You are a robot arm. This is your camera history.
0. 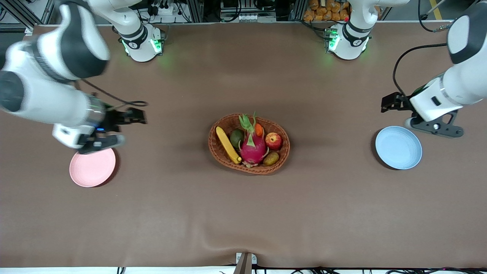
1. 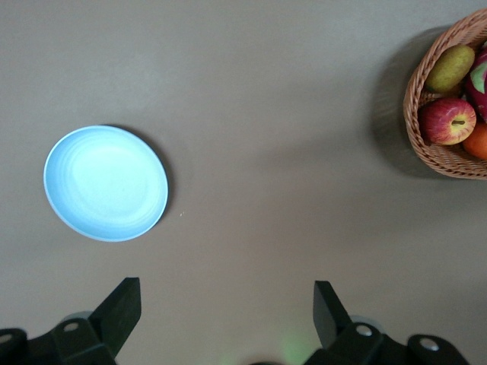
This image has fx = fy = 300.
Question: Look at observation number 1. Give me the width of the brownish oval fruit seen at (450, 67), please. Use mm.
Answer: 45

